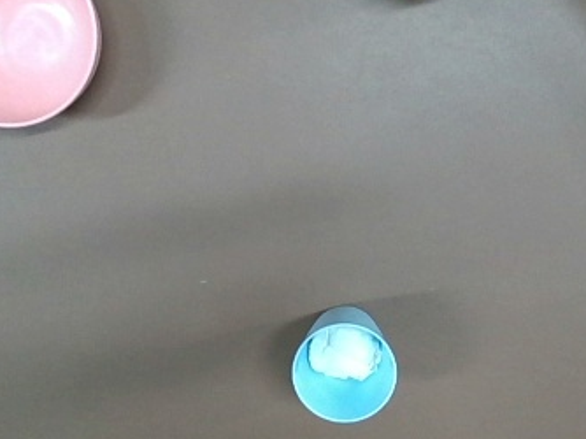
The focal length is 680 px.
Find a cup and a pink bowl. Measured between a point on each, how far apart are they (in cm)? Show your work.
Cup: pixel (344, 364), depth ≈ 55.0 cm
Pink bowl: pixel (0, 16), depth ≈ 51.9 cm
Offset across the image ≈ 38.0 cm
Depth offset = 55.0 - 51.9 = 3.1 cm
Distance = √(offset across the image² + depth offset²) = √(38.0² + 3.1²) = 38.1 cm
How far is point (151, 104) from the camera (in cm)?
54.1
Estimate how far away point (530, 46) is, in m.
0.535
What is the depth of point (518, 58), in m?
0.537
